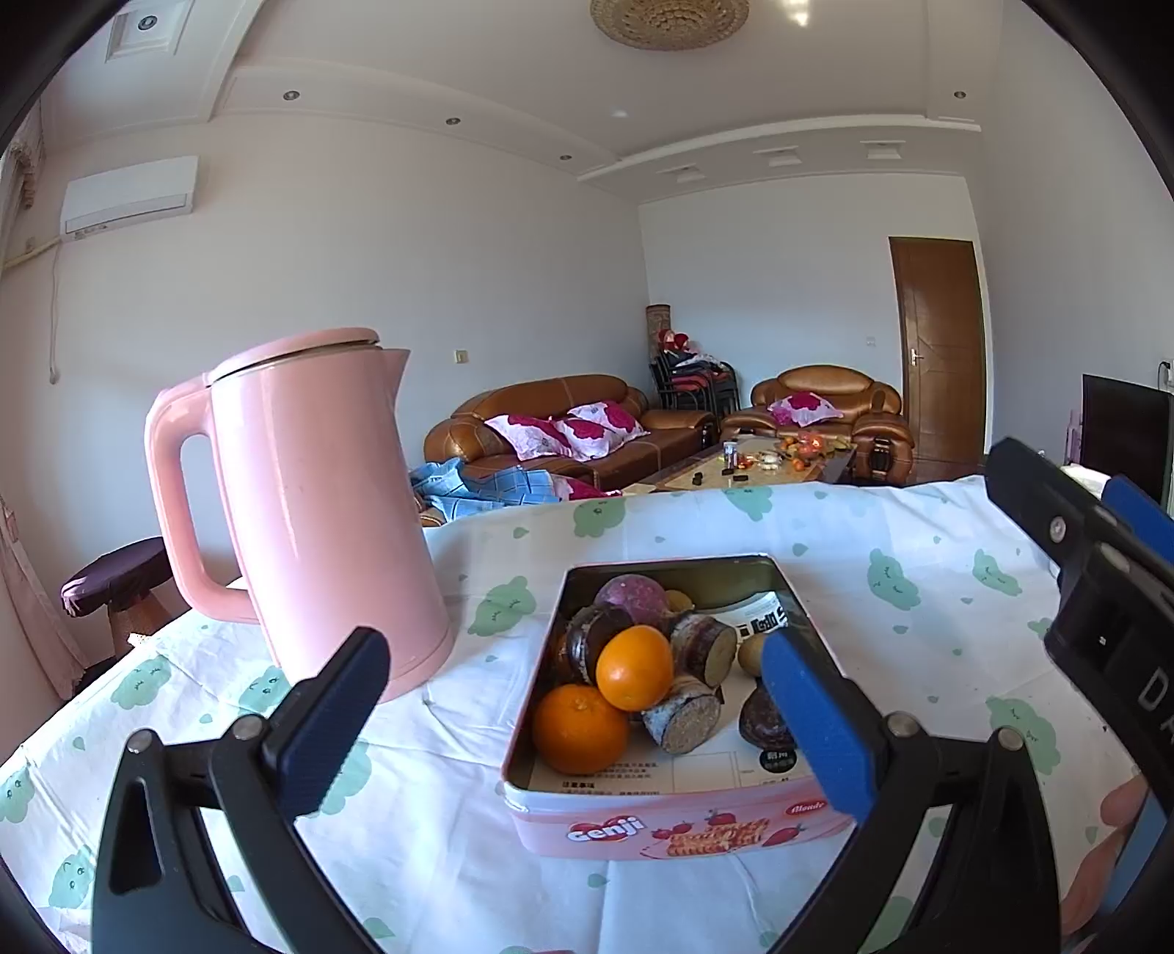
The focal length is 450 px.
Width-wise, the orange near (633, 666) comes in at 38 millimeters.
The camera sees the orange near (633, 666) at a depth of 187 millimeters.
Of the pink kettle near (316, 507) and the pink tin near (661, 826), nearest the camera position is the pink tin.
